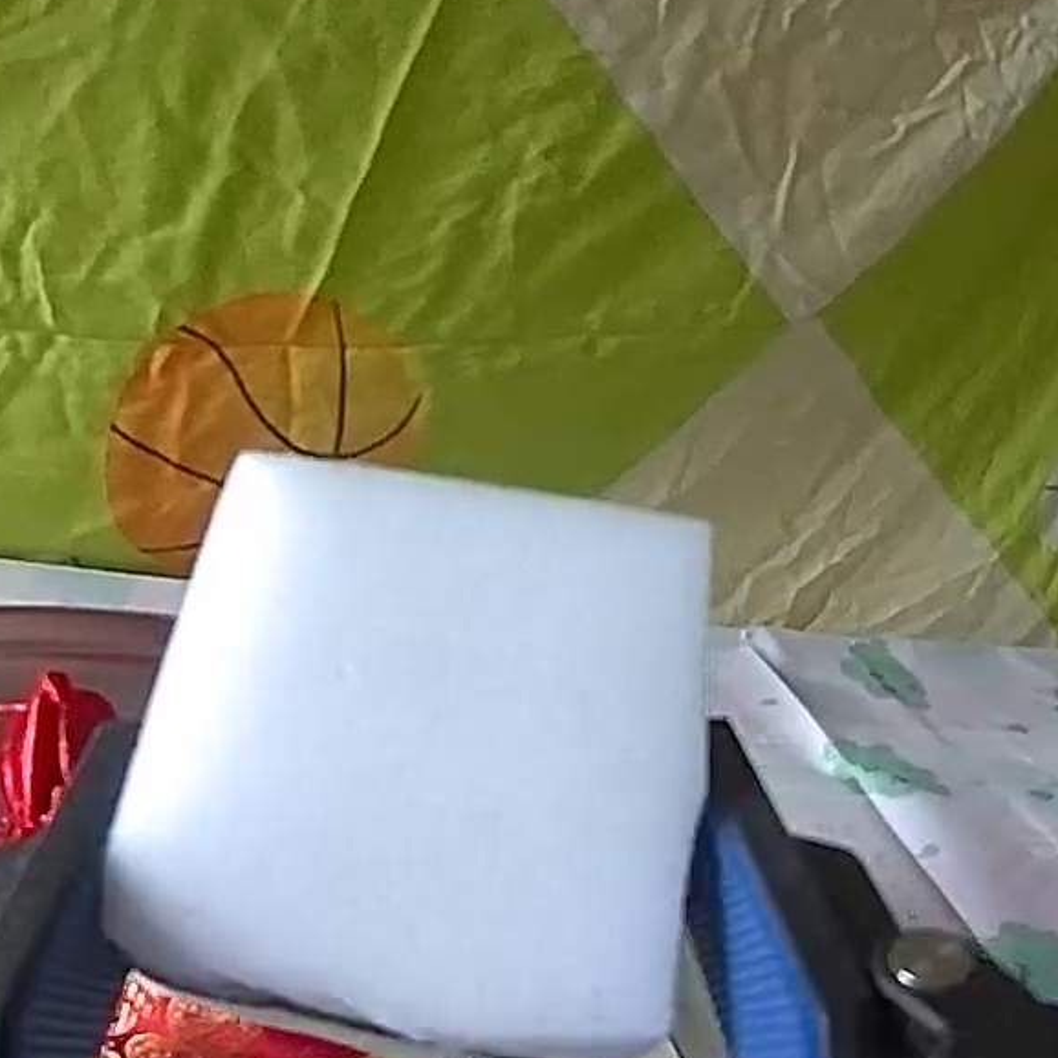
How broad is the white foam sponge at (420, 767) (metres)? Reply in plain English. Maybe 0.053 metres.
